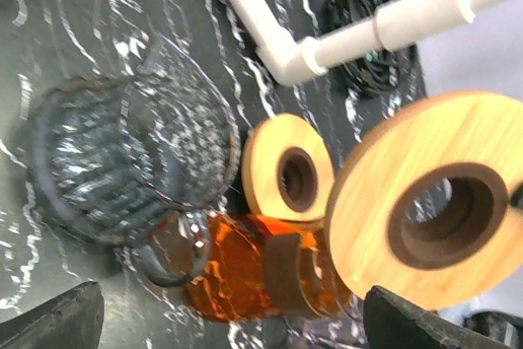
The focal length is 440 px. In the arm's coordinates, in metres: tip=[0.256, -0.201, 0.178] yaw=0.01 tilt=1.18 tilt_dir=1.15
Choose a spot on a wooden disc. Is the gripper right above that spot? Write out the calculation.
Wooden disc: pixel (471, 138)
Going straight down, the gripper lands at: (41, 289)
Offset right in the picture ≈ 0.099 m
Offset up in the picture ≈ 0.066 m
Picture right, in the arm's axes = (cos(yaw), sin(yaw)) = (cos(0.01), sin(0.01)) = (1.000, 0.010)
Picture up, in the arm's axes = (-sin(yaw), cos(yaw)) = (-0.010, 1.000)
Move = offset right × picture right + offset up × picture up = 0.099 × (1.000, 0.010) + 0.066 × (-0.010, 1.000) = (0.098, 0.067) m
Goal = tip + move = (0.256, -0.201) + (0.098, 0.067) = (0.354, -0.134) m
Distance to move = √(0.098² + 0.067²) = 0.119 m
Lined up (within 0.02 m)? 0.119 ≥ 0.02, so no
